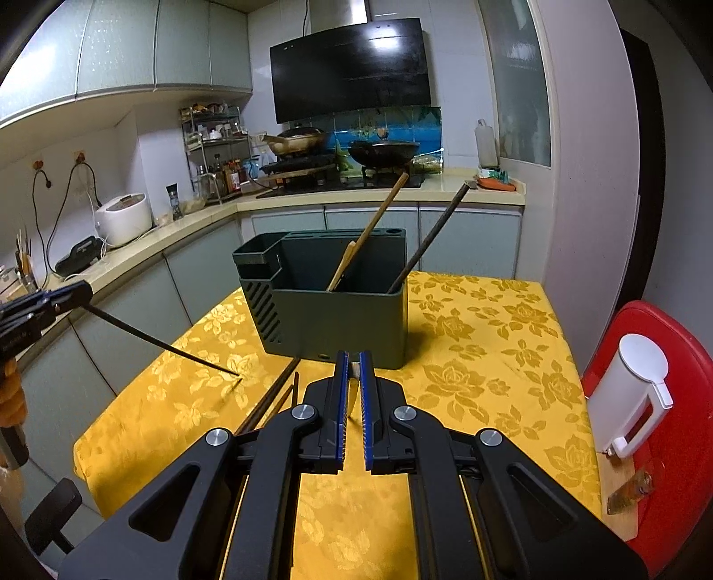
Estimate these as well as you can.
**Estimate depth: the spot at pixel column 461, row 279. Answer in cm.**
53.0 centimeters

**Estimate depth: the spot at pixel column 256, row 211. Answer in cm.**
112.6 centimeters

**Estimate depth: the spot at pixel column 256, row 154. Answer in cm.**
153.0 centimeters

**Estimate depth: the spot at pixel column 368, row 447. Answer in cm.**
6.7 centimeters

